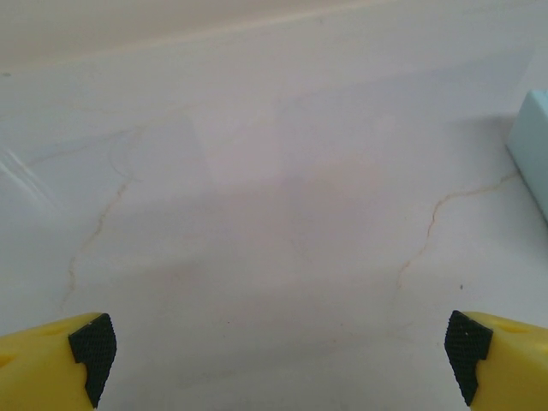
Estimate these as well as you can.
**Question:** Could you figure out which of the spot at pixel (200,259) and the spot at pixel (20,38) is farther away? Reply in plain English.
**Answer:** Between the spot at pixel (200,259) and the spot at pixel (20,38), the greater distance from the camera belongs to the spot at pixel (20,38).

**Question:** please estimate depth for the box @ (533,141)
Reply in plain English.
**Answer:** The box @ (533,141) sits 7.6 inches from the camera.

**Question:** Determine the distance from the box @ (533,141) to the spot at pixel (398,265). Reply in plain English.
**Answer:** Measured in 3D, the distance from the box @ (533,141) to the spot at pixel (398,265) is 4.4 inches.

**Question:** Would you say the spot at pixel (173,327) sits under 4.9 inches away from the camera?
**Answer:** nope

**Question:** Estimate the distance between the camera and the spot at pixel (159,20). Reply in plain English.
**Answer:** Seen from the camera, the spot at pixel (159,20) lies at a depth of 15.5 inches.

